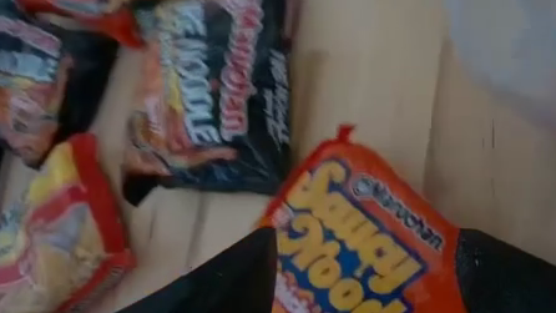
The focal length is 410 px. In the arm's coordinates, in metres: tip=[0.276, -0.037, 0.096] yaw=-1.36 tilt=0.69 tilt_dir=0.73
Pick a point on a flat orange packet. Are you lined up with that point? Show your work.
Flat orange packet: pixel (362, 276)
Spot straight below the gripper: (419, 257)
Offset right in the image ≈ -0.025 m
Offset up in the image ≈ -0.007 m
Image right, in the arm's axes = (cos(yaw), sin(yaw)) = (cos(-1.36), sin(-1.36)) = (0.209, -0.978)
Image up, in the arm's axes = (-sin(yaw), cos(yaw)) = (0.978, 0.209)
Move = offset right × image right + offset up × image up = -0.025 × (0.209, -0.978) + (-0.007) × (0.978, 0.209) = (-0.012, 0.023) m
Target = tip + move = (0.276, -0.037) + (-0.012, 0.023) = (0.264, -0.014) m
Distance to move = √((-0.012)² + 0.023²) = 0.026 m
Lined up (within 0.02 m)? 0.026 ≥ 0.02, so no
